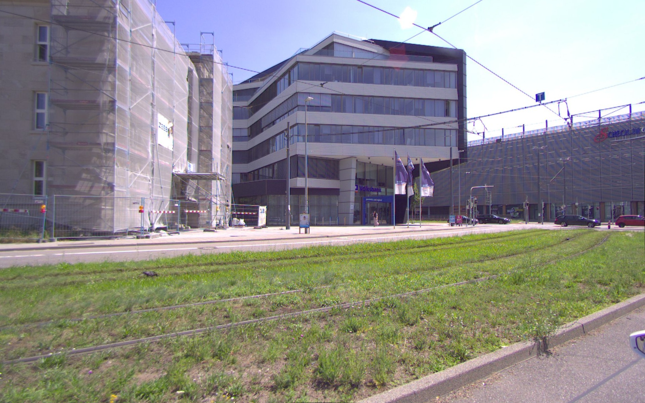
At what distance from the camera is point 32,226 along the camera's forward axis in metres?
15.7

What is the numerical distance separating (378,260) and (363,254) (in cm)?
166

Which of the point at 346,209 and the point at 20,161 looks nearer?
the point at 20,161

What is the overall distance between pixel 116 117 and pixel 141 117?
5.89ft

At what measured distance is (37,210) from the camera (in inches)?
676

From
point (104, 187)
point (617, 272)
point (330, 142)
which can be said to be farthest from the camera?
point (330, 142)

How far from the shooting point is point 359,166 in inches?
1815

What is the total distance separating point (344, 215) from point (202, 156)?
1860 cm

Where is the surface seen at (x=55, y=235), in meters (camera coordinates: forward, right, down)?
(14.79, -12.04, 1.35)

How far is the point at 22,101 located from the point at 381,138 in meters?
33.5

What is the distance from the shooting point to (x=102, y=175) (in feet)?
55.8

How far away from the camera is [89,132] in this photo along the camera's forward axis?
1753 centimetres

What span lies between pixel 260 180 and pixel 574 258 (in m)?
36.1

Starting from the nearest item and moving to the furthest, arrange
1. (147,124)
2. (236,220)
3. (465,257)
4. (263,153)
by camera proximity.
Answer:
(465,257)
(147,124)
(236,220)
(263,153)

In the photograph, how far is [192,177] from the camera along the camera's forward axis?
26290mm

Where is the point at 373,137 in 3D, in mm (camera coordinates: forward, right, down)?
(41846, 6102, -8110)

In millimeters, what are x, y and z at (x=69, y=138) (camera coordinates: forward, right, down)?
(17472, -13477, -3333)

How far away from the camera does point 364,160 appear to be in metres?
46.2

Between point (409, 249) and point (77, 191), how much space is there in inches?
671

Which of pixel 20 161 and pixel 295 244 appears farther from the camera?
pixel 20 161

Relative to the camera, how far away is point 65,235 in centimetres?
1521

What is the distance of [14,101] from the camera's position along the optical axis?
17.2 m

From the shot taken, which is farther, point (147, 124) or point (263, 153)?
point (263, 153)
